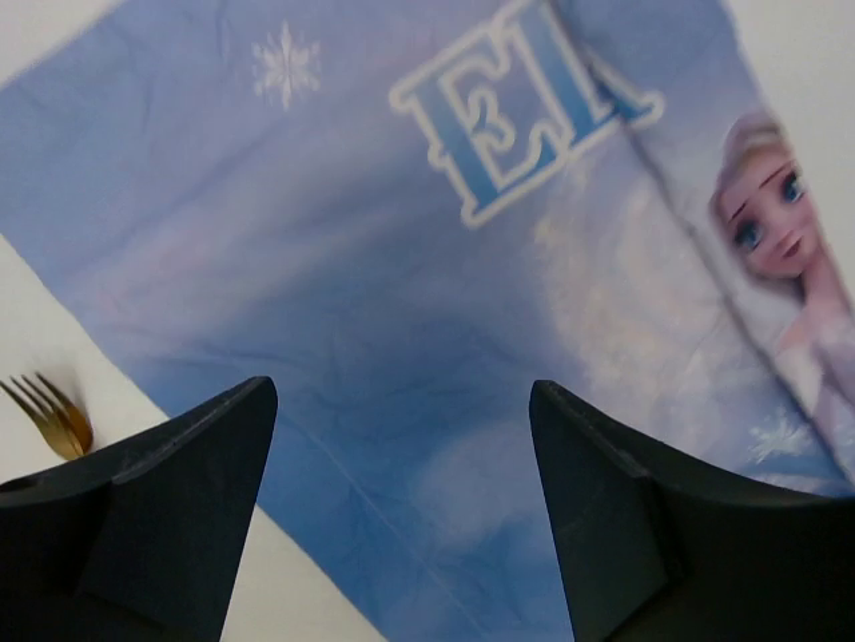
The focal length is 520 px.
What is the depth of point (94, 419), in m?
0.27
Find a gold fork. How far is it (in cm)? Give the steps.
Position in the image: (63, 427)
Edge pixels: (36, 423), (67, 397)
Size in pixels = sqrt((67 - 36)^2 + (423 - 397)^2) = 40 px
True size: about 2.1 cm
Depth = focal length * true size / size in pixels = 520 * 2.1 / 40 = 27.3 cm
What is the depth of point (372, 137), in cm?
25.3
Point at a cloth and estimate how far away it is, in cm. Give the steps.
Position in the image: (408, 210)
Edge pixels: (80, 321), (794, 321)
Size in pixels = 794 - 80 = 714 px
True size: about 39.1 cm
Depth = focal length * true size / size in pixels = 520 * 39.1 / 714 = 28.5 cm
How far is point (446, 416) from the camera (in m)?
0.29
